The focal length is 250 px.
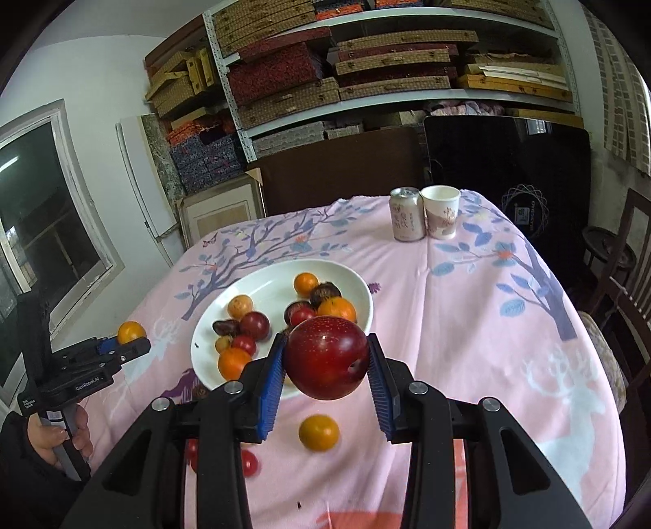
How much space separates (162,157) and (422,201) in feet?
5.539

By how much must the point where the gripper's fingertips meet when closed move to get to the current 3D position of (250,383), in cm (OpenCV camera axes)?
(-2.8, 0.0, -5.0)

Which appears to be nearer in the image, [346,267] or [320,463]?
[320,463]

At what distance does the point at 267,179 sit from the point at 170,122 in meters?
0.939

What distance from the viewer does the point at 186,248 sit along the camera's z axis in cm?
150.0

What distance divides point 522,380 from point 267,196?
4.433 ft

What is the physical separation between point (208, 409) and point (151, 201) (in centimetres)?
170.0

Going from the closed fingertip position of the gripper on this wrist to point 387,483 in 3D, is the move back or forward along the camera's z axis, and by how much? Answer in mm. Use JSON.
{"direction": "forward", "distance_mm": 25}

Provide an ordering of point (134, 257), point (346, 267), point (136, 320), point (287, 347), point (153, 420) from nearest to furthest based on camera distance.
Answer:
point (153, 420) < point (287, 347) < point (346, 267) < point (136, 320) < point (134, 257)

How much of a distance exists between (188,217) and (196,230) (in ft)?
0.367

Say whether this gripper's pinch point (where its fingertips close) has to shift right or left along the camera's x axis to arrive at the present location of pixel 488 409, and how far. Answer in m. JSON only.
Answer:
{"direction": "right", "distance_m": 0.048}

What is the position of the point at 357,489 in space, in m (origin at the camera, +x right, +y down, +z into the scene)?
(0.026, 0.181, 0.156)

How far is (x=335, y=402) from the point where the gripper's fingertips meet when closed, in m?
0.147

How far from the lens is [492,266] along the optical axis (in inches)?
12.48

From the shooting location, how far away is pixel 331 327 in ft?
0.347

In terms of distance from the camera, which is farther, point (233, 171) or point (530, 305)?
point (233, 171)

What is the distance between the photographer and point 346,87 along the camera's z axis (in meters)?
0.927

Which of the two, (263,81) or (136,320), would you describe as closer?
(136,320)

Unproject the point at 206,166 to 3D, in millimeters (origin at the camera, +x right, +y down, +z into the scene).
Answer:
(-784, -716, 1371)

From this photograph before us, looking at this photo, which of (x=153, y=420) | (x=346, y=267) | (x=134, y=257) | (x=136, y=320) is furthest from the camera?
(x=134, y=257)

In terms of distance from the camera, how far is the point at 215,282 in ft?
1.690

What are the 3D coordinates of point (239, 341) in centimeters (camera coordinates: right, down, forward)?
(-11.2, 8.2, 29.9)

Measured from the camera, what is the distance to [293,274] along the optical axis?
0.419 meters

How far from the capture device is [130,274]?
3.720ft

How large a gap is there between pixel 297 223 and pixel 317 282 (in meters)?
0.307

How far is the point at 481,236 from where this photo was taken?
0.388 meters

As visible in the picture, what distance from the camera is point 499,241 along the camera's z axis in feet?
1.173
